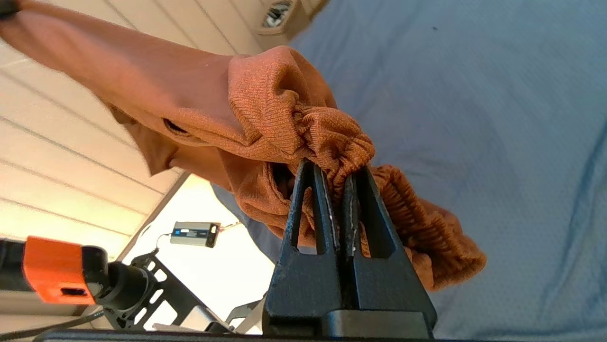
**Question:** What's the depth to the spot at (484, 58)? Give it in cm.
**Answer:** 53.8

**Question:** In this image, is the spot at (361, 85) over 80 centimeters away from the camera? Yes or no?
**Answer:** No.

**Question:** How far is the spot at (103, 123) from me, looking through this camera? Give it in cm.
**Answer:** 128.7

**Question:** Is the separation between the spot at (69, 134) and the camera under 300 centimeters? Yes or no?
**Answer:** Yes.

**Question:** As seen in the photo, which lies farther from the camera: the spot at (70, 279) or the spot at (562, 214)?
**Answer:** spot at (70, 279)

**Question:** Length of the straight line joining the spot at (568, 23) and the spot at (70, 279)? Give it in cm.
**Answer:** 96.3

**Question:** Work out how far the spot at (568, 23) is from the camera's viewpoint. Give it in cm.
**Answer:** 50.2

